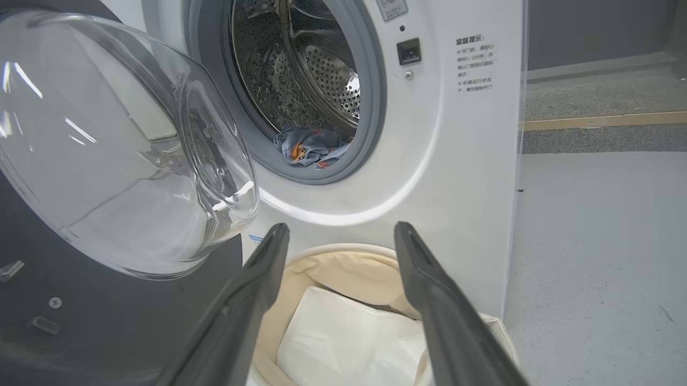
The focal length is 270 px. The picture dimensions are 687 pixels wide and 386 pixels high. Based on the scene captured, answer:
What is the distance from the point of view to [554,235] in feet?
1.970

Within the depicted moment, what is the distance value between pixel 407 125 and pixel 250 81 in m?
0.367

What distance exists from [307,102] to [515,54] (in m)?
0.604

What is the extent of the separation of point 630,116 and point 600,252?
0.446 m

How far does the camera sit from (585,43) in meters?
0.875

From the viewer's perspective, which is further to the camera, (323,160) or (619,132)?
(619,132)

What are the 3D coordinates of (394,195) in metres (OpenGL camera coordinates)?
(0.077, -0.004, -0.393)

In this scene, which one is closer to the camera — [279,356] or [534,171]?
[279,356]

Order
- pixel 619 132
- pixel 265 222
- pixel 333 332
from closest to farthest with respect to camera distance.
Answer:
1. pixel 333 332
2. pixel 265 222
3. pixel 619 132

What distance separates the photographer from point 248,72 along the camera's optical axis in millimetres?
529

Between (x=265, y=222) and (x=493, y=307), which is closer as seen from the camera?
(x=493, y=307)

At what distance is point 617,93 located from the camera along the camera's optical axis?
774 millimetres

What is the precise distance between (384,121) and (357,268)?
0.870ft

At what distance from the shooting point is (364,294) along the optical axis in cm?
48.7

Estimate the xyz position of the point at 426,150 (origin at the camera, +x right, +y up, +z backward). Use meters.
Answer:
(0.102, 0.050, -0.318)

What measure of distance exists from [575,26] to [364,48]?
105.1 cm

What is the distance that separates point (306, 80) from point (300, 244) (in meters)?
0.473

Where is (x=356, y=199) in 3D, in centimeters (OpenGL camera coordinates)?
(2.5, -1.2, -44.7)

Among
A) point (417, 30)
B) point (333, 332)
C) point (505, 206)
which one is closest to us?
point (417, 30)

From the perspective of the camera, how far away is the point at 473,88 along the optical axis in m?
0.245

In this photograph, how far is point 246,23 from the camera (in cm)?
56.8

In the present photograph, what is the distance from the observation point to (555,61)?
94.2cm

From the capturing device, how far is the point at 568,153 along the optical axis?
0.804 meters
